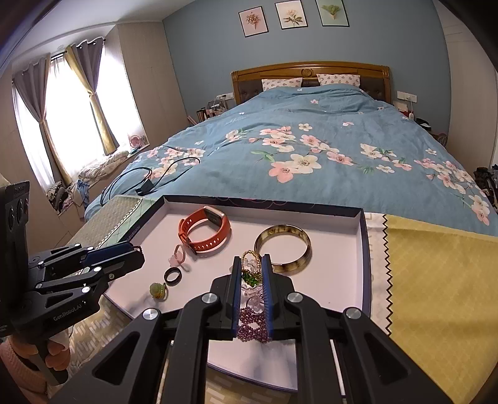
Is the wooden headboard at pixel [374, 80] neither right of the centre nor in the exact middle of the photo?
no
Where would you grab the wooden headboard at pixel [374, 80], its right or left side, to pull it in toward the middle of the image?
left
